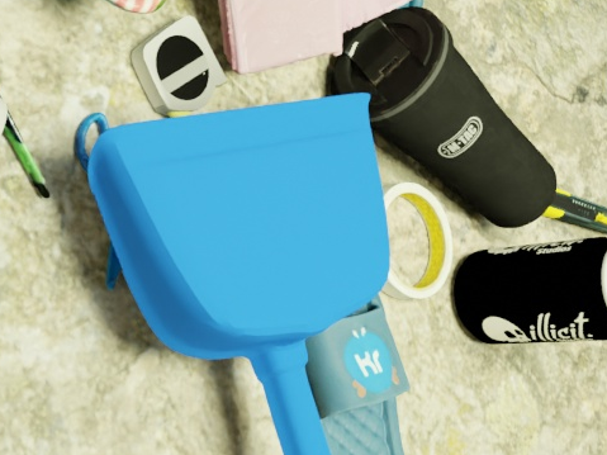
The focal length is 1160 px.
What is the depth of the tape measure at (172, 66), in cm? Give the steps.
Edge pixels: (157, 30), (199, 110)
Actual size across the line of sight ≈ 6.5 cm
Size in pixels = √((199 - 157)² + (110 - 30)²) = 90 px
Distance from the camera = focal length × actual size / size in pixels = 1160 × 6.5 / 90 = 83.8 cm
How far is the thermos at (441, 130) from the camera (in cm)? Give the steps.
Edge pixels: (353, 29), (554, 201)
Actual size across the line of sight ≈ 21.9 cm
Size in pixels = √((554 - 353)² + (201 - 29)²) = 265 px
Distance from the camera = focal length × actual size / size in pixels = 1160 × 21.9 / 265 = 95.9 cm
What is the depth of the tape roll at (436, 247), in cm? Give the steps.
Edge pixels: (418, 184), (419, 300)
Actual size across the line of sight ≈ 9.5 cm
Size in pixels = √((419 - 418)² + (300 - 184)²) = 116 px
Distance from the camera = focal length × actual size / size in pixels = 1160 × 9.5 / 116 = 95.0 cm
